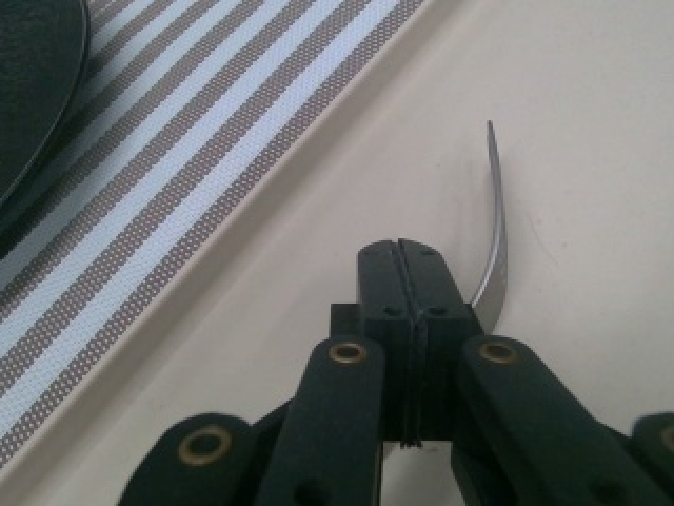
the fork near column 500, row 226 distance from viewpoint = 4.9 inches
less depth (the point at column 576, row 441 vs the point at column 382, row 85) = The point at column 576, row 441
distance from camera to the point at column 382, row 319 = 3.0 inches
